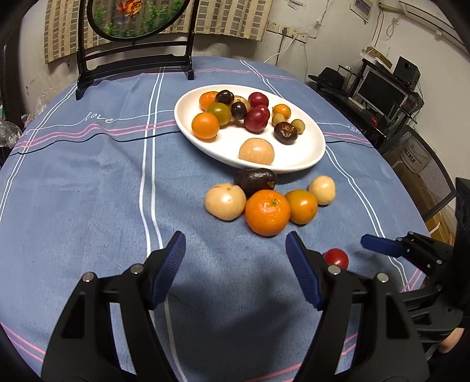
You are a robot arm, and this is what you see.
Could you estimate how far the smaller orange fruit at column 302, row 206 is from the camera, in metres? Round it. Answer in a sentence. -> The smaller orange fruit at column 302, row 206 sits 0.18 metres from the camera.
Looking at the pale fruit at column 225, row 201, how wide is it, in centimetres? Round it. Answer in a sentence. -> The true width of the pale fruit at column 225, row 201 is 4 centimetres.
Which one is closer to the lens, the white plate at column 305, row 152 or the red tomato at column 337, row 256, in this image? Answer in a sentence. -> Comparing how far the white plate at column 305, row 152 and the red tomato at column 337, row 256 are from the camera, the nearer is the red tomato.
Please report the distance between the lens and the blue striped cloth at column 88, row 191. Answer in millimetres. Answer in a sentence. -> The depth of the blue striped cloth at column 88, row 191 is 165 millimetres.
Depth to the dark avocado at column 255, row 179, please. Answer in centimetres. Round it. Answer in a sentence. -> From the viewpoint of this photo, the dark avocado at column 255, row 179 is 18 centimetres away.
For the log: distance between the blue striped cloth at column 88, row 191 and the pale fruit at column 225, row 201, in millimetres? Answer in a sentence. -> Taking depth into account, the blue striped cloth at column 88, row 191 and the pale fruit at column 225, row 201 are 167 millimetres apart.
